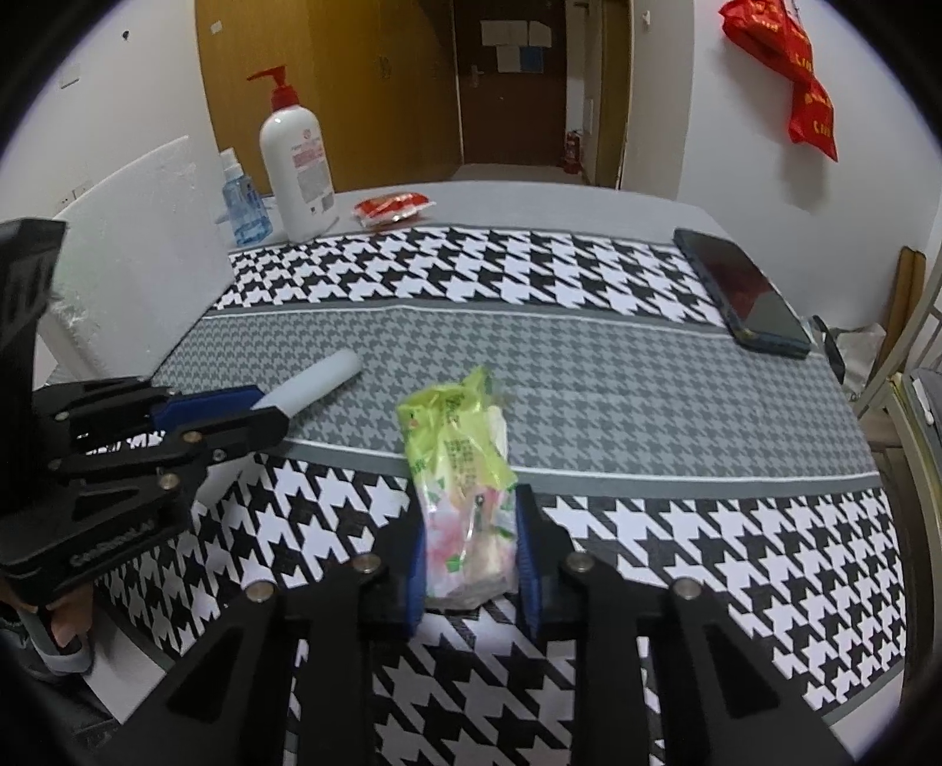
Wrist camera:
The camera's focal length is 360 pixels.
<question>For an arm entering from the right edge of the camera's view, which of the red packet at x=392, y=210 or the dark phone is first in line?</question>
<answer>The dark phone.</answer>
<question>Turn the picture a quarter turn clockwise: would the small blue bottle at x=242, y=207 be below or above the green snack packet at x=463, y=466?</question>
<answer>Above.</answer>
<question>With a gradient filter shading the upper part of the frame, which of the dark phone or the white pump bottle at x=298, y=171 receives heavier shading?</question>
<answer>The white pump bottle.</answer>
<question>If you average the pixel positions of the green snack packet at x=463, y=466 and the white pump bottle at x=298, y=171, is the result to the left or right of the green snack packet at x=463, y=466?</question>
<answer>Left.</answer>
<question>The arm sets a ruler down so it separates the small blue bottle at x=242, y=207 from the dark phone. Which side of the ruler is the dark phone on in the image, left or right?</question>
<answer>Right.</answer>
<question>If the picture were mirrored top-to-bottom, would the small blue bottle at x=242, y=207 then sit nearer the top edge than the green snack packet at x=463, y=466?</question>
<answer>No.</answer>
